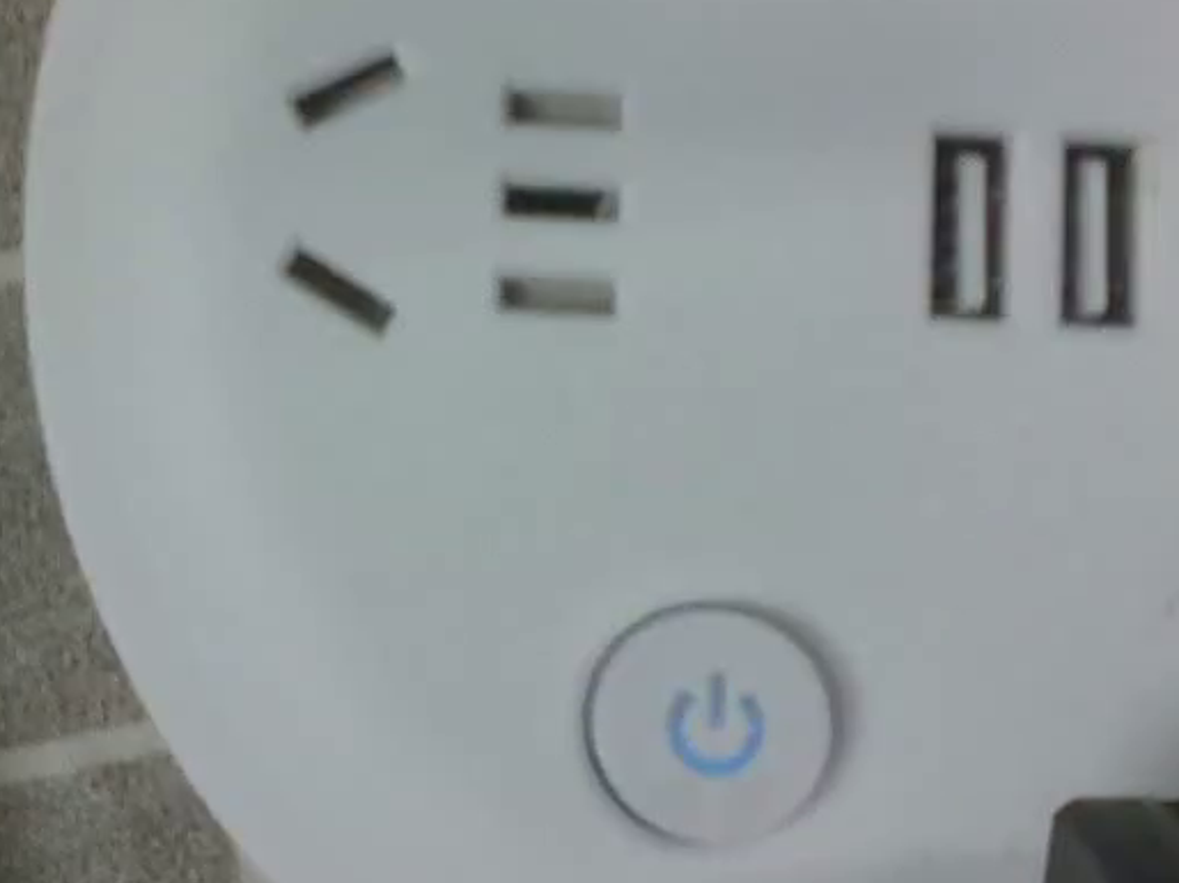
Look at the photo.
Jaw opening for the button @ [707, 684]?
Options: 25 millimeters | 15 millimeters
15 millimeters

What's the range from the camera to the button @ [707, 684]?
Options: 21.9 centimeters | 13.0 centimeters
13.0 centimeters

